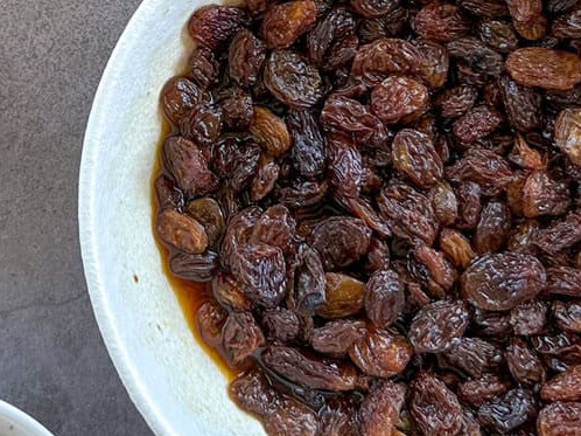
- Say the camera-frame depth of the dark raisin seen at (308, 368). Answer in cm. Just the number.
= 40.9
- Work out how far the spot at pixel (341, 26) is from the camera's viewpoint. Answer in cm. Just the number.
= 42.8
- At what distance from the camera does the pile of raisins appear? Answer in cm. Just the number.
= 41.6
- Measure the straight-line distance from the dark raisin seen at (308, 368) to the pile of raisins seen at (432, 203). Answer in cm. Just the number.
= 4.9
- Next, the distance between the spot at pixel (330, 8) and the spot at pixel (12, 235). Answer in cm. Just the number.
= 10.6
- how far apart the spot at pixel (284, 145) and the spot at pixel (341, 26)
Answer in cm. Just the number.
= 3.3
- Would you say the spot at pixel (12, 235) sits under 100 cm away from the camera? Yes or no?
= yes
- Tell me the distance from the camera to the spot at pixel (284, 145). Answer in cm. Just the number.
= 42.0
